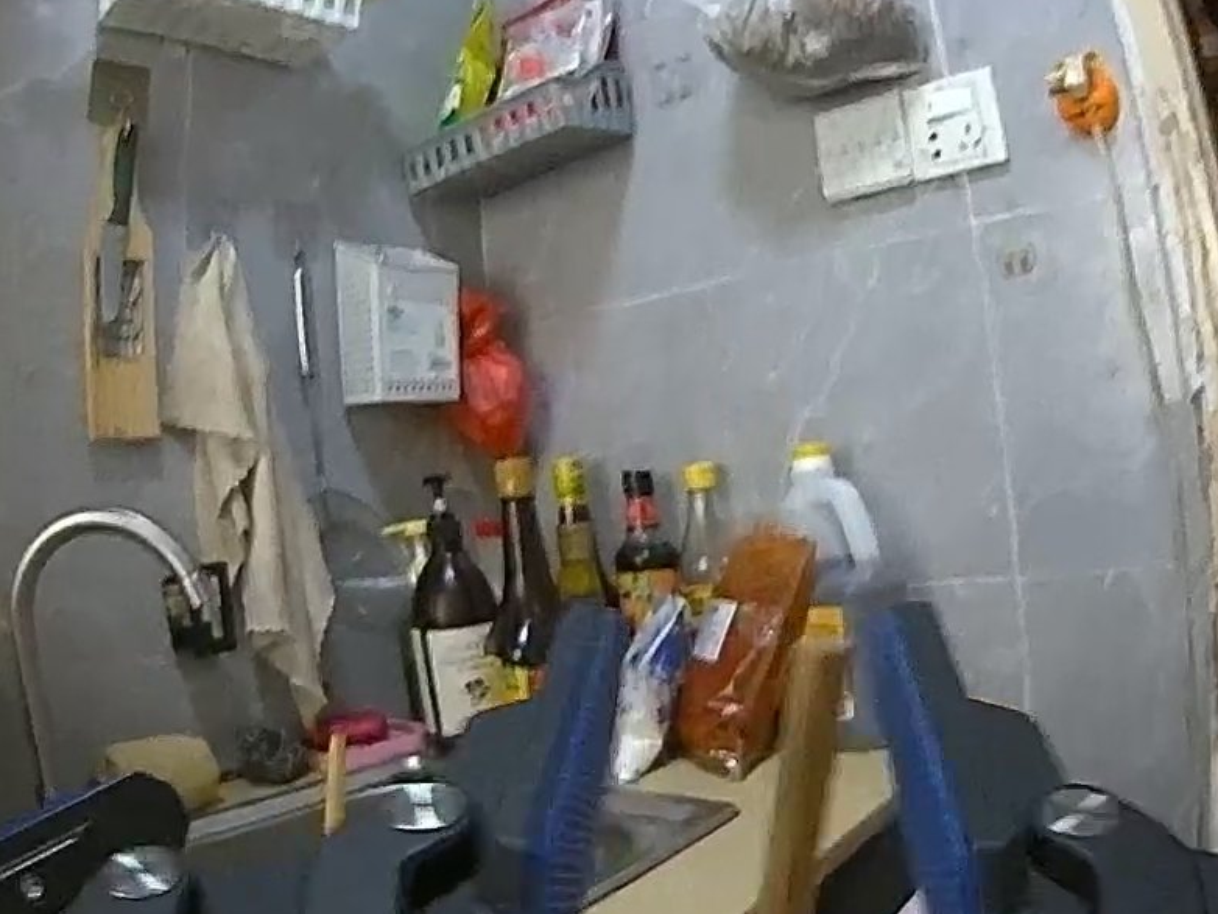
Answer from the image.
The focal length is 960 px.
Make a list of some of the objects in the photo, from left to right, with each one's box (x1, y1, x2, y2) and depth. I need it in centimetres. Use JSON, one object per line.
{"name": "chrome faucet", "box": [11, 509, 232, 802], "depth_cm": 72.2}
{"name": "wooden cutting board", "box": [81, 121, 162, 441], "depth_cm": 70.6}
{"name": "beige cloth towel", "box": [164, 237, 335, 722], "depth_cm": 75.8}
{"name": "white plastic basket", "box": [333, 240, 461, 406], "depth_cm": 90.8}
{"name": "brown plastic food bag", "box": [676, 523, 816, 779], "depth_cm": 73.2}
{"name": "white plastic jug", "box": [780, 441, 883, 604], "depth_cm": 78.2}

